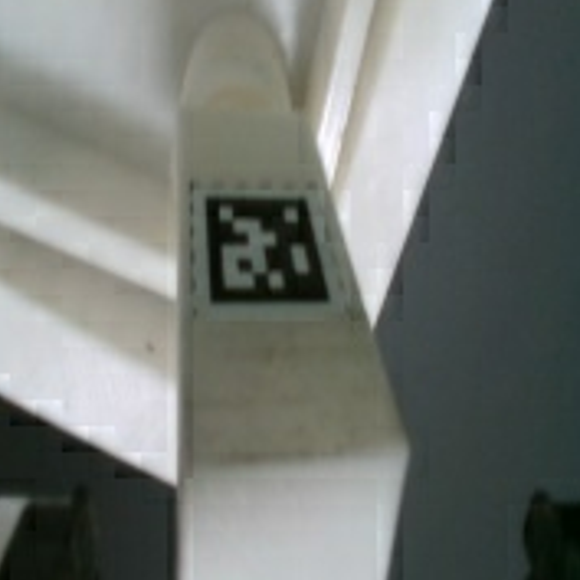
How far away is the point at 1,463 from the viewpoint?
0.621ft

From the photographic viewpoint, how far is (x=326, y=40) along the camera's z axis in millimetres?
143

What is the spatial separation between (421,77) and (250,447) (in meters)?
0.09

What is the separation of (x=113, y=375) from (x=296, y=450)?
0.10m

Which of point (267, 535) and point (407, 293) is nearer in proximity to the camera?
point (267, 535)

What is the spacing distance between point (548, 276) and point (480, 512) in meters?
0.06

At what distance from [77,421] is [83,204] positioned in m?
0.04

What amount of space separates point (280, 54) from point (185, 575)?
104 mm

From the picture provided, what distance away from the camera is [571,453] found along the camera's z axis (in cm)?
20.9

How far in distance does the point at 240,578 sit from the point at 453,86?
9.3cm

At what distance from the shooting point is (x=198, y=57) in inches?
5.75

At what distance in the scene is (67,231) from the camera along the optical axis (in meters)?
0.13

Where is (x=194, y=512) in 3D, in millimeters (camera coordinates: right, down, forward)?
(-12, 16, 65)

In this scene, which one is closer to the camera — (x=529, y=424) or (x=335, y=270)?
(x=335, y=270)

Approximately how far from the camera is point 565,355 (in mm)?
196

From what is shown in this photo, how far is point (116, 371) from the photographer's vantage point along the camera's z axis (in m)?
0.15

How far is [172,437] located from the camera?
155 mm

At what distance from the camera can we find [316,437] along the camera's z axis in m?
0.07

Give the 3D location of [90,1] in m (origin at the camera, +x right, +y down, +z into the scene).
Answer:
(-0.057, -0.046, 0.146)

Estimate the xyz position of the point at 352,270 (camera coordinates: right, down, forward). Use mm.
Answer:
(11, -2, 88)

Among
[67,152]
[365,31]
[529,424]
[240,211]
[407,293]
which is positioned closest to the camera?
[240,211]

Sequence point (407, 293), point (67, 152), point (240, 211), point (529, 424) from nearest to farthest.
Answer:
point (240, 211), point (67, 152), point (407, 293), point (529, 424)

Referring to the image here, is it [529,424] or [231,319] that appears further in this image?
[529,424]
